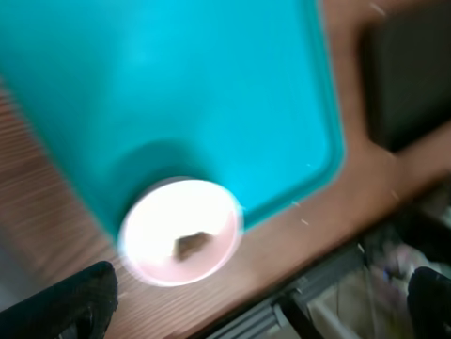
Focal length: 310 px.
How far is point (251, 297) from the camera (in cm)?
44.3
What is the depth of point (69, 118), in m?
0.27
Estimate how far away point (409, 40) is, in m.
0.43
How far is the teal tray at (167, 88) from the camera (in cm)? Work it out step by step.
Actual size ≈ 33.4 cm
Opposite edges: (26, 119), (339, 119)
Size in the image = 339 - 26 = 313 px
Depth = focal length × actual size / size in the image = 310 × 33.4 / 313 = 33.1 cm
